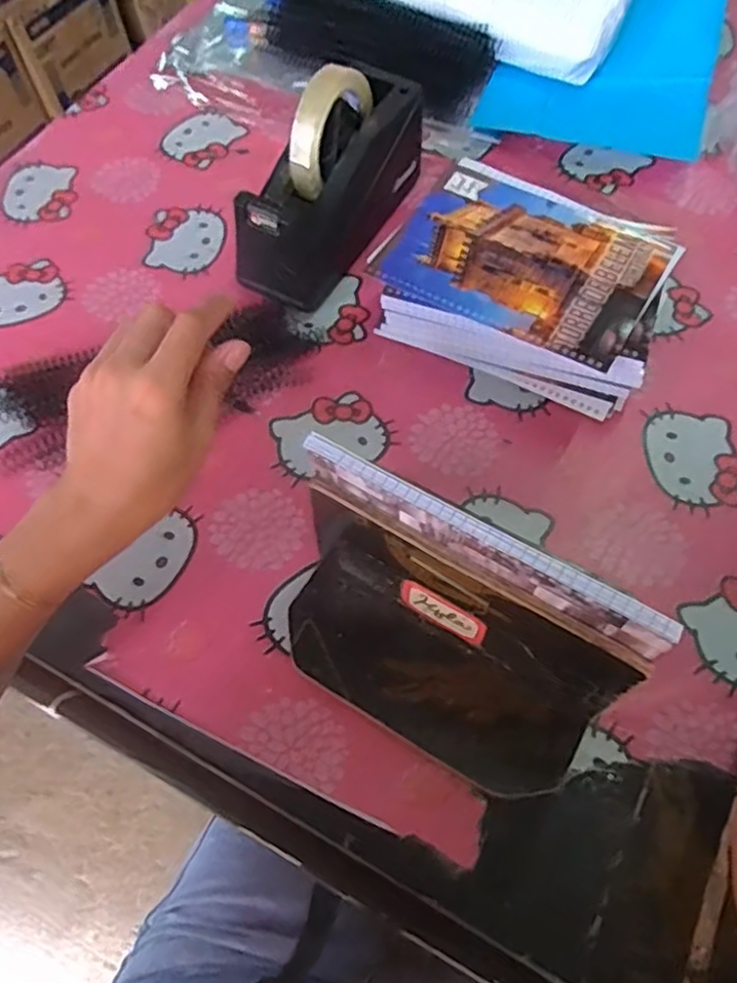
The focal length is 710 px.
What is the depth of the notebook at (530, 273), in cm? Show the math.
Edge pixels: (399, 232), (643, 318)
Real span ~ 19.7 cm
Span in pixels = sqrt((643 - 399)**2 + (318 - 232)**2) = 259 px
Distance = focal length * real span / span in pixels = 710 * 19.7 / 259 = 54.0 cm
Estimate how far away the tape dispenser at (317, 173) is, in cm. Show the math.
Edge pixels: (398, 76), (260, 293)
Real span ~ 21.1 cm
Span in pixels = sqrt((398 - 260)**2 + (293 - 76)**2) = 257 px
Distance = focal length * real span / span in pixels = 710 * 21.1 / 257 = 58.3 cm
